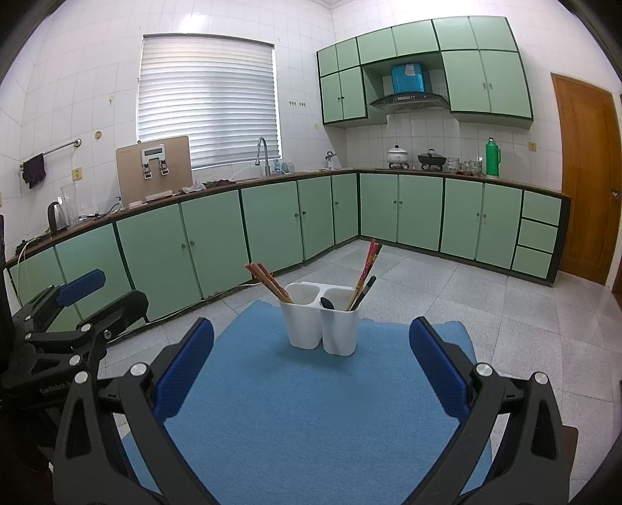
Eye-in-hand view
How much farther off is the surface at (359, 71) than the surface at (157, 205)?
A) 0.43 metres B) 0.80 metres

B

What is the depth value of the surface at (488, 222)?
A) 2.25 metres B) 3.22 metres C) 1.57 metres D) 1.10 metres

C

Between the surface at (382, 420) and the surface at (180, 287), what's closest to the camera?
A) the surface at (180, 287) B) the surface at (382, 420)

B

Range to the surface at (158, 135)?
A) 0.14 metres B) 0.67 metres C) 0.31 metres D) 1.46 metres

D

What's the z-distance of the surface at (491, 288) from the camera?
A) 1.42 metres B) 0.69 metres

A

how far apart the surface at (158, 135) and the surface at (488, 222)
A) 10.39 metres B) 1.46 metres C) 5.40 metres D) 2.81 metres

D

